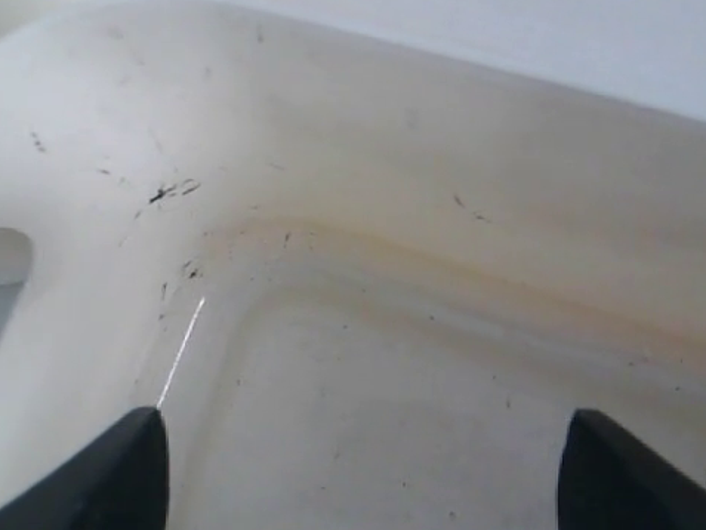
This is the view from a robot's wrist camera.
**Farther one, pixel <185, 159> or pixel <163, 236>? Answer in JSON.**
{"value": "pixel <163, 236>"}

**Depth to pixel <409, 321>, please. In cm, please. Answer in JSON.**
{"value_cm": 25.3}

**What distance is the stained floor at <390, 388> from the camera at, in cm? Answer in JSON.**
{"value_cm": 24.9}

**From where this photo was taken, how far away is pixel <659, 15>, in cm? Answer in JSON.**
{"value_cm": 27.0}

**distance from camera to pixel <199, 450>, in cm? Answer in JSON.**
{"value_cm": 25.1}

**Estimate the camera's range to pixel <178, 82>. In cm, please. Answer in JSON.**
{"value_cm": 15.9}

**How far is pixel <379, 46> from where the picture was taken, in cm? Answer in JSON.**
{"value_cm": 13.2}

